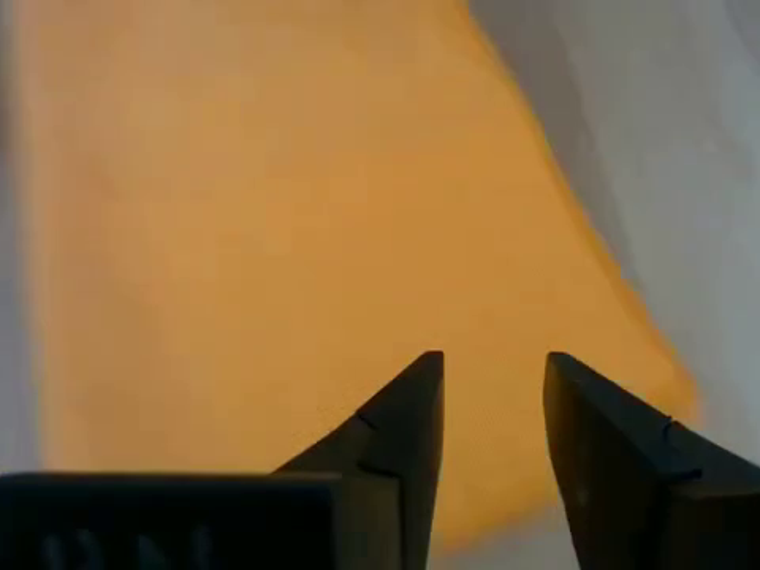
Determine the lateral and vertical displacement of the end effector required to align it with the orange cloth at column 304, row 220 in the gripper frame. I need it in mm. Left by 68 millimetres, then up by 11 millimetres.
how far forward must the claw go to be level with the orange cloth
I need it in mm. 105 millimetres.
